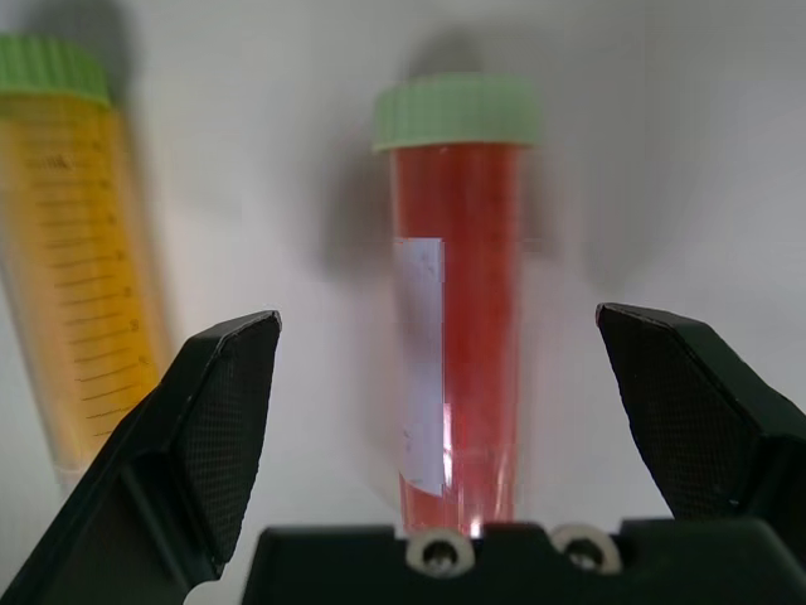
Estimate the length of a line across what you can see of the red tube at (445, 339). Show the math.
True size: about 2.5 cm
Edges: (403, 339), (516, 339)
Size in pixels = 516 - 403 = 113 px
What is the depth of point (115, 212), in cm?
12.2
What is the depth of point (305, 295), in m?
0.13
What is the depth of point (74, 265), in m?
0.12
